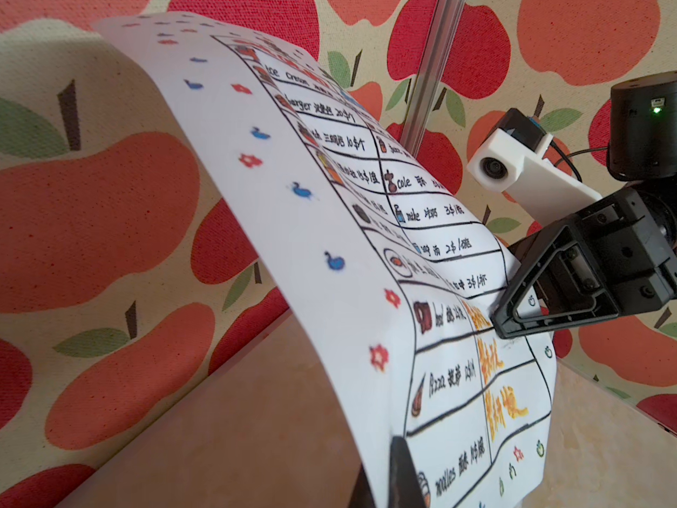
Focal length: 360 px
Input: Based on the wrist camera, what up or down move of the end effector aligns it with the hand-drawn menu (inches)? Number only. Count up as positive.
Output: +1.2
Input: gripper pushed 0.6 inches where it points... still short of the hand-drawn menu?
Output: Yes.
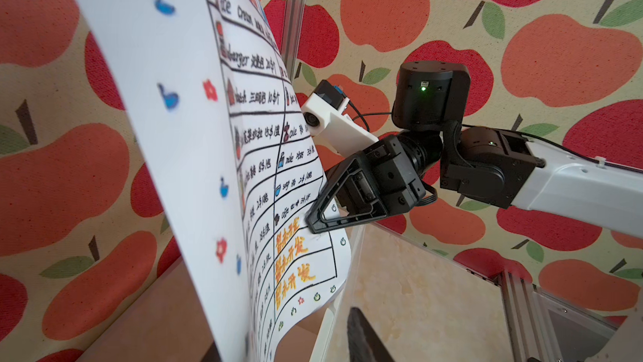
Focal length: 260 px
Input: Based on the wrist camera, what up or down move of the end effector aligns it with the paper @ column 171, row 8 (inches)? Number only. Use signs: + is up.
Output: +3.6
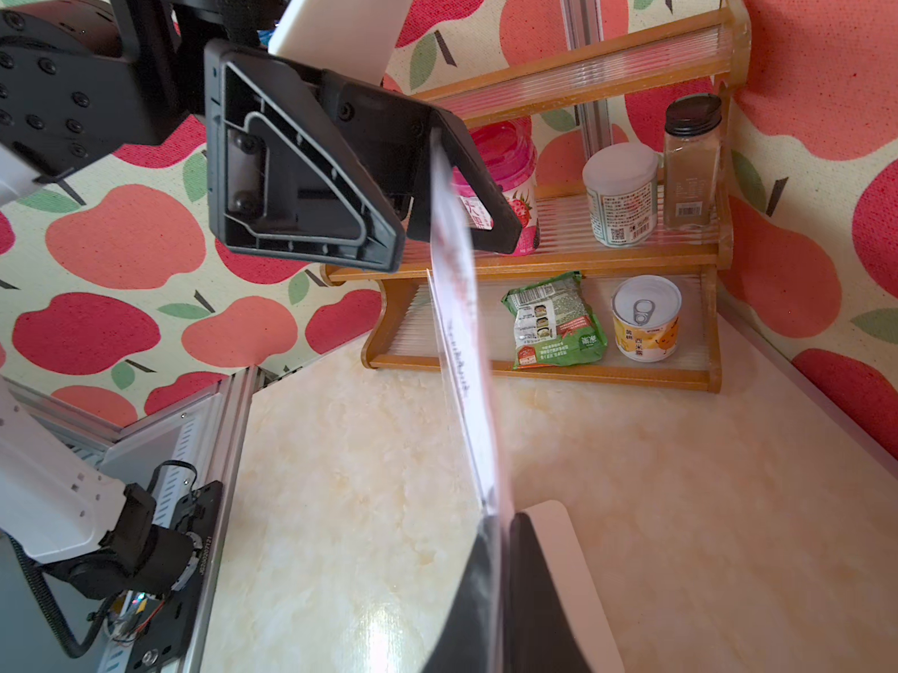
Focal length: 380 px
Input: Based on the wrist camera, what up or down move of the end effector aligns it with the spice bottle @ column 692, row 116 (inches)? Number only. Use signs: + is up.
Output: +3.4
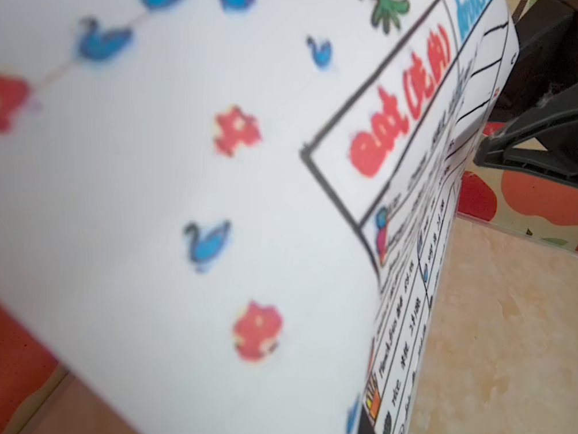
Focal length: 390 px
Input: Based on the wrist camera, what up or down move of the end effector aligns it with the hand-drawn table menu @ column 161, row 77 (inches)? Number only. Count up as positive.
Output: +3.1
